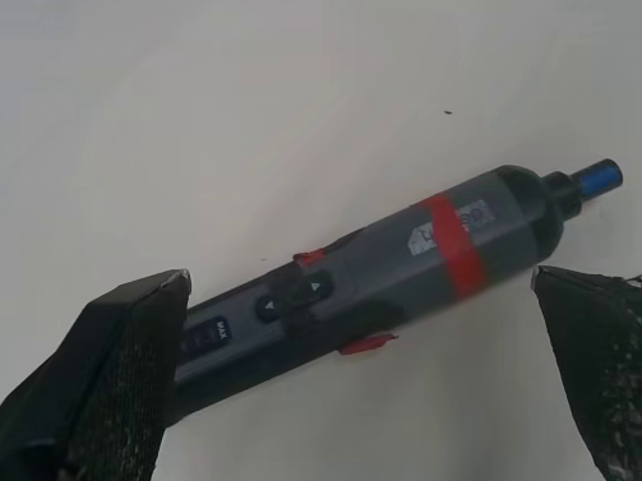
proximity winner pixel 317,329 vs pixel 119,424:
pixel 119,424
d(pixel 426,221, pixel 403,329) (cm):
3.5
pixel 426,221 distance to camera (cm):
15.1
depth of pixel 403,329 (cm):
15.8
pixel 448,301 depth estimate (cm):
15.1
